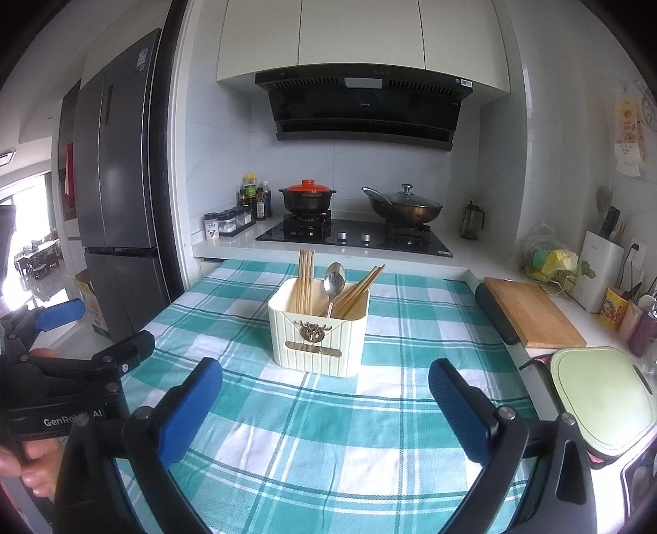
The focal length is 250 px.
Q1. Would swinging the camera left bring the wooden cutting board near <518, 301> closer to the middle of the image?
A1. No.

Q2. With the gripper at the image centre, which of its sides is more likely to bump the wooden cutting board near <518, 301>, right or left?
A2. Right.

